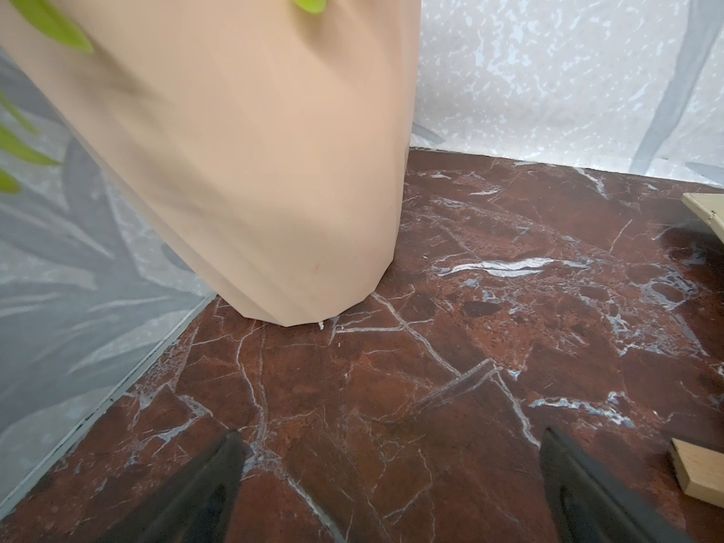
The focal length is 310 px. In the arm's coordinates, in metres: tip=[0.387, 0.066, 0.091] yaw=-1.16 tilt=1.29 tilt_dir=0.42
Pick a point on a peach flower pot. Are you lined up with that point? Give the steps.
Peach flower pot: pixel (259, 164)
Going straight down, the gripper lands at: (399, 509)
Error right in the image ~ -0.052 m
Error up in the image ~ 0.084 m
Image right, in the arm's axes = (cos(yaw), sin(yaw)) = (cos(-1.16), sin(-1.16)) = (0.399, -0.917)
Image up, in the arm's axes = (-sin(yaw), cos(yaw)) = (0.917, 0.399)
Move = error right * image right + error up * image up = -0.052 * (0.399, -0.917) + 0.084 * (0.917, 0.399) = (0.056, 0.081) m
Goal = tip + move = (0.387, 0.066) + (0.056, 0.081) = (0.443, 0.147) m
Distance to move = sqrt(0.056**2 + 0.081**2) = 0.098 m
Lined up (within 0.02 m)? 0.098 >= 0.02, so no
